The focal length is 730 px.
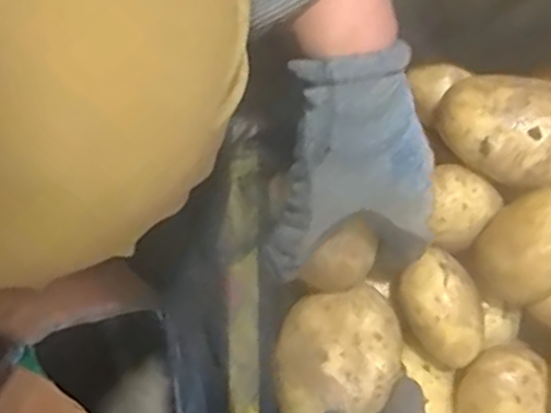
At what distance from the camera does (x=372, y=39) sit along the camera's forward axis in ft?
1.052

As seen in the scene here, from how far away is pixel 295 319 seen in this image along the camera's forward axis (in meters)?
0.444

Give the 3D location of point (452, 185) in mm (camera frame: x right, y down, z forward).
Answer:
(115, -14, 460)

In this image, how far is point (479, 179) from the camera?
46.7cm

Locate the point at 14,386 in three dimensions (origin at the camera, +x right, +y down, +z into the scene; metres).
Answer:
(-0.101, 0.070, 0.294)

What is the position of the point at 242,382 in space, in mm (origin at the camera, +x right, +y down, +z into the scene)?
(-17, 95, 392)

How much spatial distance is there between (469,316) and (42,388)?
25.7cm

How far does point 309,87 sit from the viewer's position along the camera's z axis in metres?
0.334

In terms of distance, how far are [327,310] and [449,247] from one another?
93mm

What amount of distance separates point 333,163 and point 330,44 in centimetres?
5.6

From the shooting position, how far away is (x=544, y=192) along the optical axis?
0.426m

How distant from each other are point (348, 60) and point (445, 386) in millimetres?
254

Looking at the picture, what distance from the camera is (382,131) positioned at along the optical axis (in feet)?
1.094

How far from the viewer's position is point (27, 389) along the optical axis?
0.296 meters

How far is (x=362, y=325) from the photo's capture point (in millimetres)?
437

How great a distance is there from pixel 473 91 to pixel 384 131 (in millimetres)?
153

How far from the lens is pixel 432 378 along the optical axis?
47.5 centimetres
